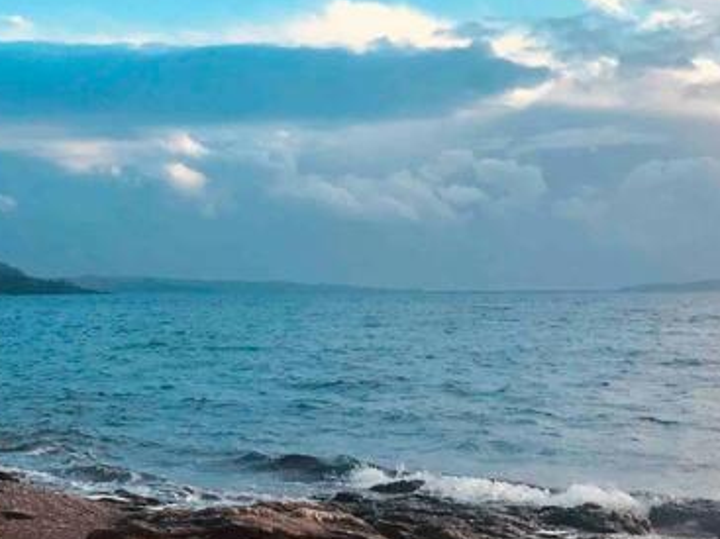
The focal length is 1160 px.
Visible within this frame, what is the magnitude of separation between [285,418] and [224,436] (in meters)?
6.80

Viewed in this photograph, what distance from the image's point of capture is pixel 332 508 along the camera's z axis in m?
31.7

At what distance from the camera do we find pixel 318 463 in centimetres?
4053

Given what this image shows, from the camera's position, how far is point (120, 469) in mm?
38347

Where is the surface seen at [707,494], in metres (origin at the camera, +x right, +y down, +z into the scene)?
(10.57, 7.07, 38.08)

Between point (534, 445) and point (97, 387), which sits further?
point (97, 387)

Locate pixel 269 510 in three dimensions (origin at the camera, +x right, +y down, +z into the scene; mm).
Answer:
(-2261, 6012, 28653)

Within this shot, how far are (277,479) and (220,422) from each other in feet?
43.7

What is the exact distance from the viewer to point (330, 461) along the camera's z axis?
40.8m

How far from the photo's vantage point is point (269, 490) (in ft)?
118

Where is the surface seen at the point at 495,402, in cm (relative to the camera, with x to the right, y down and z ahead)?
(671, 691, 6108)

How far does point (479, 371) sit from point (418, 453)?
36314mm

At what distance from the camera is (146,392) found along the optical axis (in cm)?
6206

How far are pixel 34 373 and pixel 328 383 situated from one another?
768 inches

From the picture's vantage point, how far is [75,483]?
1398 inches

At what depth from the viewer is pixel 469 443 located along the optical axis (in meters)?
47.8

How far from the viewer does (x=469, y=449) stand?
46.5 meters

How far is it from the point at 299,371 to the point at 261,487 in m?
41.6

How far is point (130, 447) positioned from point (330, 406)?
16.7 meters
